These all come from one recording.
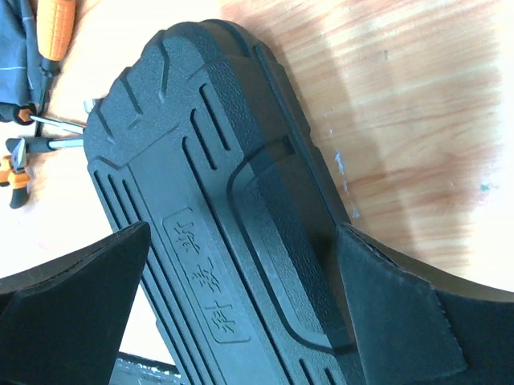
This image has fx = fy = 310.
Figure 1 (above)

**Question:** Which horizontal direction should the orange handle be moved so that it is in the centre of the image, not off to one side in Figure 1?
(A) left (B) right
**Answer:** B

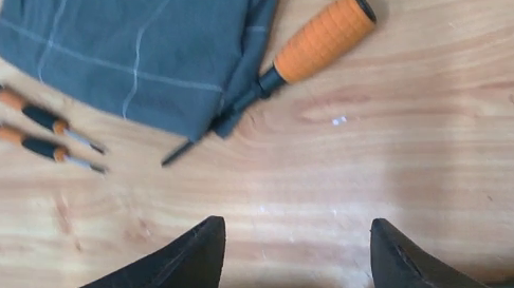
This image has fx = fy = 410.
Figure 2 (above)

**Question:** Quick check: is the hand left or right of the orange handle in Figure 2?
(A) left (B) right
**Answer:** A

